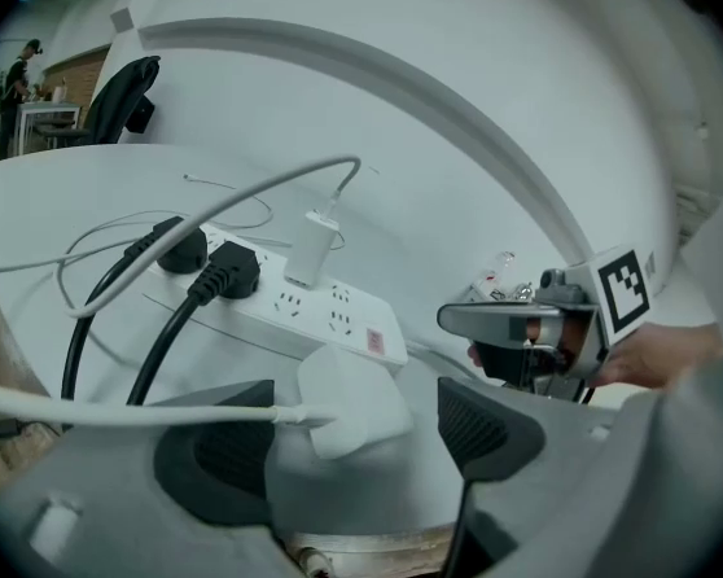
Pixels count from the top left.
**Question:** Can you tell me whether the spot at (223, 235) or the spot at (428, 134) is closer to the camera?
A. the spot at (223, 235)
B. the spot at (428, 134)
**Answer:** A.

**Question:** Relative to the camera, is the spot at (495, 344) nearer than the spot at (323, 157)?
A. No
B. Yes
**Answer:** B.

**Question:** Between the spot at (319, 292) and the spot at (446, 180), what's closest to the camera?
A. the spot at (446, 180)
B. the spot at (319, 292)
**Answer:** B.

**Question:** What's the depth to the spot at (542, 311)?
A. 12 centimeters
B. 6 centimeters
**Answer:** A.

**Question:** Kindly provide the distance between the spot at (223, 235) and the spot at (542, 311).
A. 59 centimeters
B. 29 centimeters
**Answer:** B.

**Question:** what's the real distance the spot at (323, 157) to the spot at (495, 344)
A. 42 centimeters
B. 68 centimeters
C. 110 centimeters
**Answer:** C.

